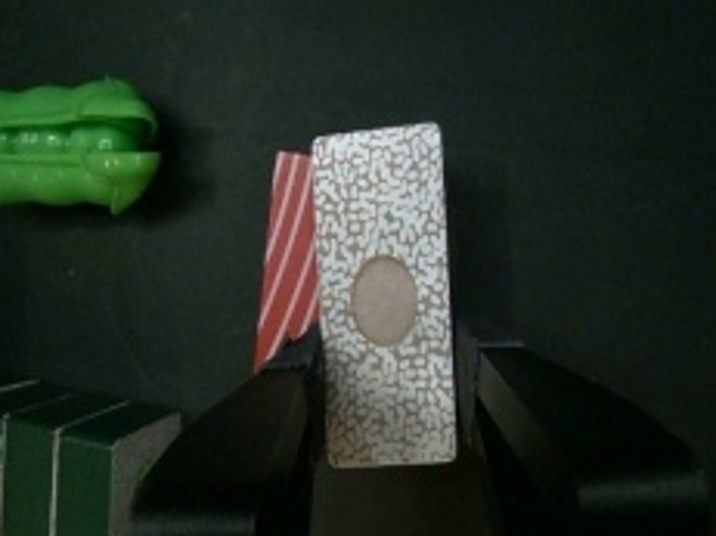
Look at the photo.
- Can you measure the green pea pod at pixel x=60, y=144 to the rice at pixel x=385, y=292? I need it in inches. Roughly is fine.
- Around 5 in.
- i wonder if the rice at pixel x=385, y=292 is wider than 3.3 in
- no
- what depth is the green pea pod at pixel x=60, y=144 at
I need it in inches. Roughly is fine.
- It's about 7 in away.
